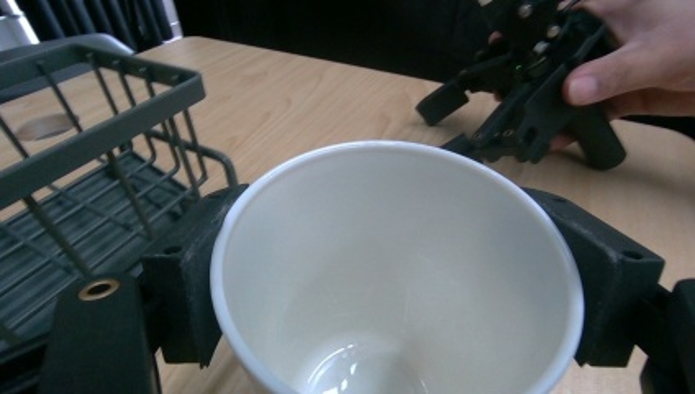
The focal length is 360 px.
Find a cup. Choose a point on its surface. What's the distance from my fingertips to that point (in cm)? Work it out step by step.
Where the fingertips would meet: pixel (377, 220), depth ≈ 11.4 cm
Cup: pixel (394, 238), depth ≈ 11.6 cm
Ahead = object depth - fingertip depth = 11.6 - 11.4 = 0.2 cm
Right of the fingertips ≈ 0.6 cm
Down from the fingertips ≈ 0.6 cm
Straight-line distance = √(ahead² + right² + down²) = √(0.2² + 0.6² + 0.6²) = 0.9 cm
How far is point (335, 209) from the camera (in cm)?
10.6
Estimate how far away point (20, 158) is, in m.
0.282
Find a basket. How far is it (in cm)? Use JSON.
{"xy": [90, 148], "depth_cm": 11.6}
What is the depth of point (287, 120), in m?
0.322
